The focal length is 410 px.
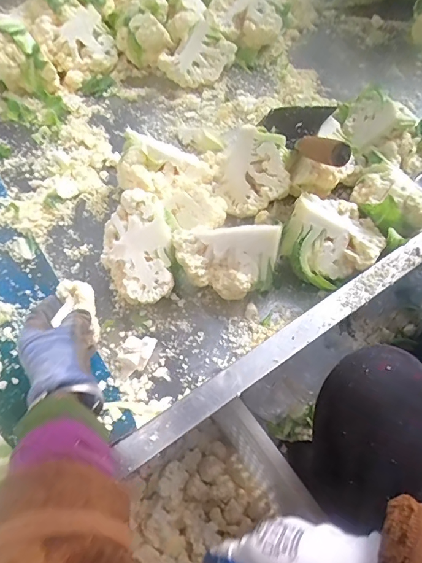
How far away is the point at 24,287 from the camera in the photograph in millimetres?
582

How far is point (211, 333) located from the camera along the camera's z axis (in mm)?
525

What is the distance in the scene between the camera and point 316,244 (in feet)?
1.667

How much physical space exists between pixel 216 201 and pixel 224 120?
254 millimetres

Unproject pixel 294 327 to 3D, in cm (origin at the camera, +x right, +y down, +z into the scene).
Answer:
(9.6, 5.3, 46.5)

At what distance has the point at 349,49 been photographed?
886 millimetres

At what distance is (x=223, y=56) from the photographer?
2.623ft

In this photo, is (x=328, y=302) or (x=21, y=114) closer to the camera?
(x=328, y=302)

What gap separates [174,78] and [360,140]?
1.278 ft

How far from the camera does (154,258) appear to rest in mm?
517

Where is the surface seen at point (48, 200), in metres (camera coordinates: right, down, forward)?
(-0.267, -0.133, 0.671)

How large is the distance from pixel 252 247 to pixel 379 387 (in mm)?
212

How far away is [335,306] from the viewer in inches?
18.73

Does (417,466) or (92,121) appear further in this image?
(92,121)

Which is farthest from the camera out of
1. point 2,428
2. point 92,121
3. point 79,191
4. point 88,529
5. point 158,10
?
point 158,10

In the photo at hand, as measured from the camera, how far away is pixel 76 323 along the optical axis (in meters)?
0.413

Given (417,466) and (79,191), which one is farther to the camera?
(79,191)

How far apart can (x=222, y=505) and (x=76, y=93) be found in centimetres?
83.2

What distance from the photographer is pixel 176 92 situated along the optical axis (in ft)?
2.682

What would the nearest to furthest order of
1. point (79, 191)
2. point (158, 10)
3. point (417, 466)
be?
point (417, 466), point (79, 191), point (158, 10)

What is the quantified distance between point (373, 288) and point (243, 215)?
0.213 m

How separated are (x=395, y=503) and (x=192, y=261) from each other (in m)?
0.322

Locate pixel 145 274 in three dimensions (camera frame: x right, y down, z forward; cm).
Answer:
(-8.3, -0.8, 51.5)
